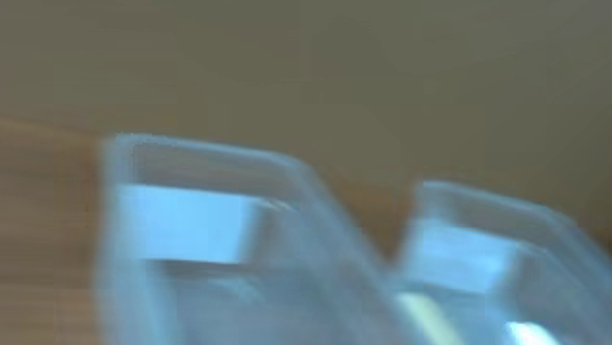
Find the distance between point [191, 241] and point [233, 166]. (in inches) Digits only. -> 2.5
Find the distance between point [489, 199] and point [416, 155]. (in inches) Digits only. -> 7.9
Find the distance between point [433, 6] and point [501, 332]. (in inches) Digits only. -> 12.5
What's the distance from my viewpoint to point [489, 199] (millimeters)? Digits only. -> 501
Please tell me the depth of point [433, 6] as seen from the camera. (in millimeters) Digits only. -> 619
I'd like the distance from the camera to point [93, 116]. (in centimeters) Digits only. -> 59.3
